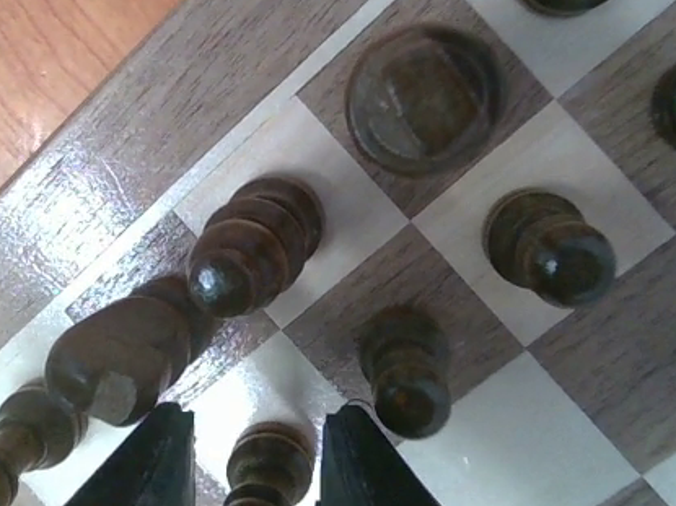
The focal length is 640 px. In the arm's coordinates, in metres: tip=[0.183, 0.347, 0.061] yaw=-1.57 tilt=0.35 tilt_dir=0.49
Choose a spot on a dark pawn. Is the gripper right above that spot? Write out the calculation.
Dark pawn: at (543, 248)
Spot straight below the gripper: (286, 379)
Error right in the image ≈ 0.038 m
Error up in the image ≈ 0.031 m
Image right, in the arm's axes = (cos(yaw), sin(yaw)) = (cos(-1.57), sin(-1.57)) = (0.001, -1.000)
Image up, in the arm's axes = (-sin(yaw), cos(yaw)) = (1.000, 0.001)
Move = error right × image right + error up × image up = 0.038 × (0.001, -1.000) + 0.031 × (1.000, 0.001) = (0.031, -0.038) m
Target = tip + move = (0.183, 0.347) + (0.031, -0.038) = (0.214, 0.309) m
Length of the move = √(0.031² + (-0.038)²) = 0.049 m
Lined up (within 0.02 m)? 0.049 ≥ 0.02, so no
